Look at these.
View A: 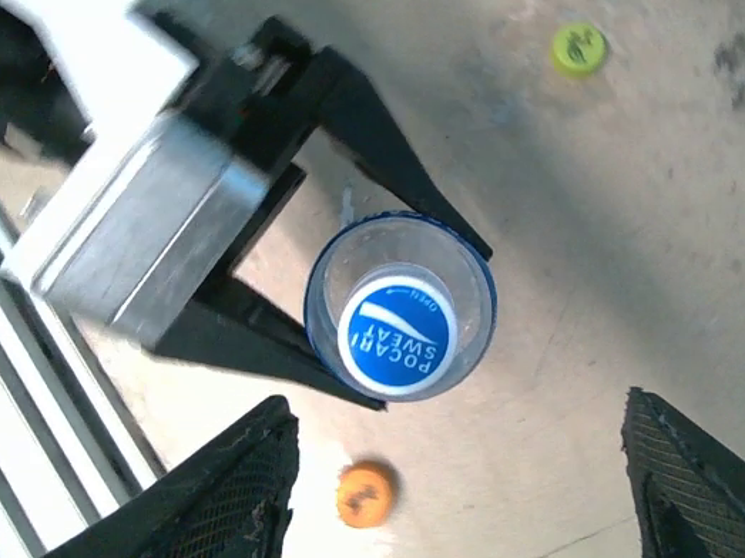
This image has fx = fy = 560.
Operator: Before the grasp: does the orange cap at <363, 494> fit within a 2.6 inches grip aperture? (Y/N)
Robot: Y
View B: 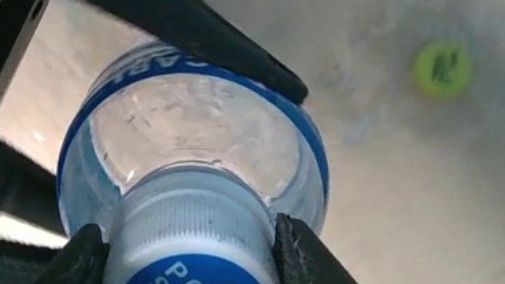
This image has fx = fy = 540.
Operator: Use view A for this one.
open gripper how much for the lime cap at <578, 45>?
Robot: 1.2 inches
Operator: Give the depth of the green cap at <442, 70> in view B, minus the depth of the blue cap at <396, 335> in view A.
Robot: 6.5 inches
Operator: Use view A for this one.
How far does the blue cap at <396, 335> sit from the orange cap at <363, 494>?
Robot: 6.9 inches
